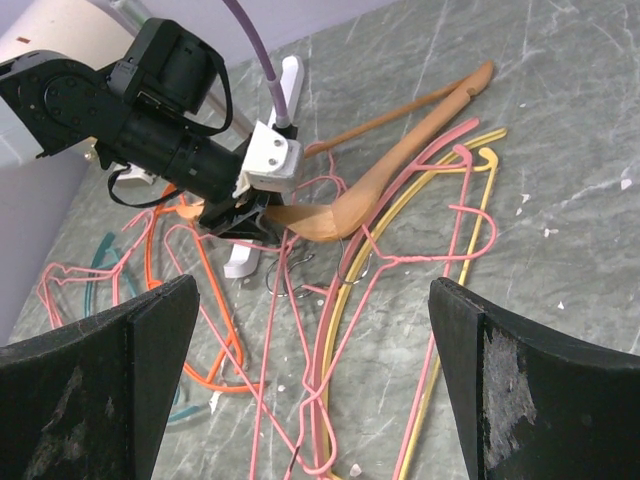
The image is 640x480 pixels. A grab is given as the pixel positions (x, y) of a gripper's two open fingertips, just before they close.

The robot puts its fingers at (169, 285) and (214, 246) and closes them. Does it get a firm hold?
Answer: No

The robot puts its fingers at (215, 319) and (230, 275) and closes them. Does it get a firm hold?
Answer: No

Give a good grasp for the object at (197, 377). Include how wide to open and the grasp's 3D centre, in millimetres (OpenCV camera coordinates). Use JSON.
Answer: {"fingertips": [[208, 343], [243, 315]], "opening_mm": 54, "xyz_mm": [-118, 108, 458]}

